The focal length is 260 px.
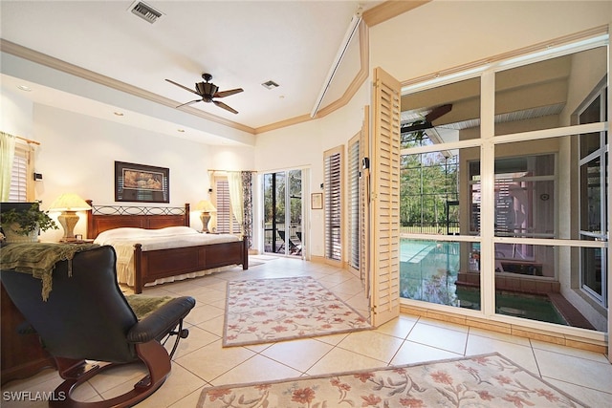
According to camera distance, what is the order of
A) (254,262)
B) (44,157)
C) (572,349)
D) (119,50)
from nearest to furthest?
(572,349)
(119,50)
(44,157)
(254,262)

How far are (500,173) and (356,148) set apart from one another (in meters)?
2.45

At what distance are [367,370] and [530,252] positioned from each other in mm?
2009

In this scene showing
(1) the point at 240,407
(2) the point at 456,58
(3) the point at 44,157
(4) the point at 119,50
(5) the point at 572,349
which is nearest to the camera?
(1) the point at 240,407

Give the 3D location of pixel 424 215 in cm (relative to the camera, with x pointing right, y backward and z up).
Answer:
(137, -301, -13)

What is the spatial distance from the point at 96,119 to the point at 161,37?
2780 mm

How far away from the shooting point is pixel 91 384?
1.75m

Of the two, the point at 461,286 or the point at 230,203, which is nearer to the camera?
the point at 461,286

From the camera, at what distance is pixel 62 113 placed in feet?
15.1

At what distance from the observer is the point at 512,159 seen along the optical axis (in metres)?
2.57

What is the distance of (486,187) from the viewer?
2.58 m

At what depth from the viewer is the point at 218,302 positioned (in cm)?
339

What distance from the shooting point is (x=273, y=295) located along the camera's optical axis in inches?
143

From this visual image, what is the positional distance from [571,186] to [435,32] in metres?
1.98

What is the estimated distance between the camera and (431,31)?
8.84 feet

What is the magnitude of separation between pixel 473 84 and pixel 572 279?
2125 millimetres

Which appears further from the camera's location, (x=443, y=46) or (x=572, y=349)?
(x=443, y=46)

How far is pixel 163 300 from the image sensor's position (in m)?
2.20

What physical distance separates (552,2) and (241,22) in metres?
3.02

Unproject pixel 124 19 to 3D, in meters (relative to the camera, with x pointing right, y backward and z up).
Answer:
(-2.14, -3.07, 2.18)

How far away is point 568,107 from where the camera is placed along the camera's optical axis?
2363 millimetres

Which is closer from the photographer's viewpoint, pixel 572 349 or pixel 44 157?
pixel 572 349

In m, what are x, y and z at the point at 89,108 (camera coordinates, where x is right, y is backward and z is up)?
(-3.82, -4.58, 1.69)
